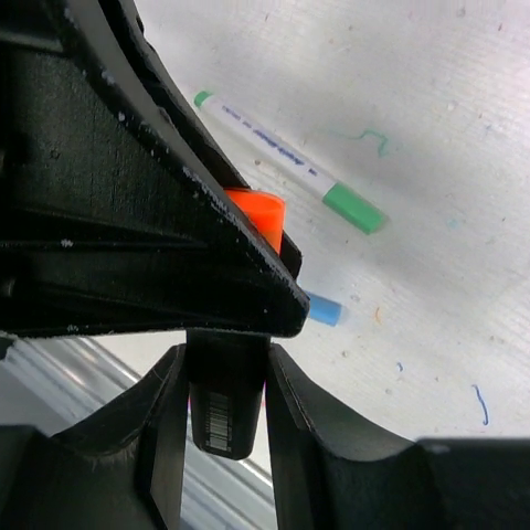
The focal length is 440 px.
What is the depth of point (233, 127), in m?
0.241
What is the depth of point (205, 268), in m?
0.099
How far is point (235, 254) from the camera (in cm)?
9.7
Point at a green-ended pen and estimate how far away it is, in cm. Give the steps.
Position in the image: (336, 195)
Edge pixels: (197, 96), (379, 226)
Span in the image = √((379 − 197)² + (226 − 96)²) = 224 px
Actual span ≈ 12.6 cm
Depth = focal length × actual span / span in the image = 440 × 12.6 / 224 = 24.8 cm
